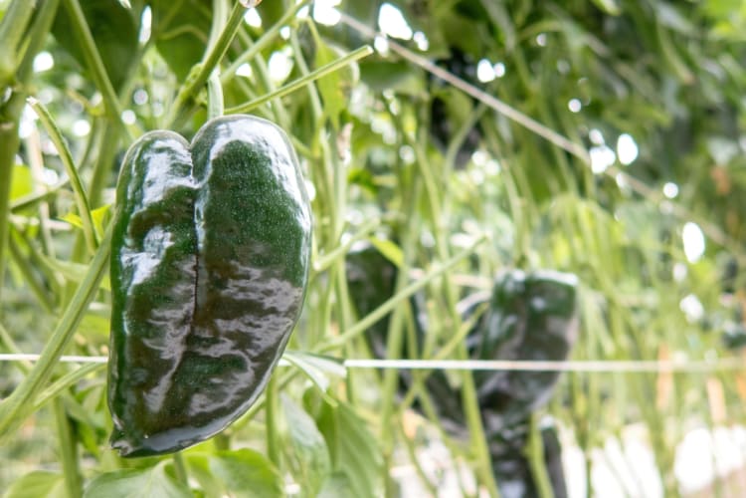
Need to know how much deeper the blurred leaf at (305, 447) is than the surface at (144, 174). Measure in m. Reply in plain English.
Just about 0.112 meters.
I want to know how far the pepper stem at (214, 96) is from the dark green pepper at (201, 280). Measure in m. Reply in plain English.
Just about 0.070 meters.
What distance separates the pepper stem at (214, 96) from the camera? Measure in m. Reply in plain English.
Maybe 0.422 meters.
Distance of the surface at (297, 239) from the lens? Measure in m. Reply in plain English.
Maybe 0.398 meters.
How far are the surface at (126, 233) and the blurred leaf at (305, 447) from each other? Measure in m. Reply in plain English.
Just about 0.153 meters.
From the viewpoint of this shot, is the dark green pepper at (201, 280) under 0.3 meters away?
no
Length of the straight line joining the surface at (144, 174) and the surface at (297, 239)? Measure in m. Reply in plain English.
0.053 meters or so.
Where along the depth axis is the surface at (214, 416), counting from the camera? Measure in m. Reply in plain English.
Close to 0.395 meters.
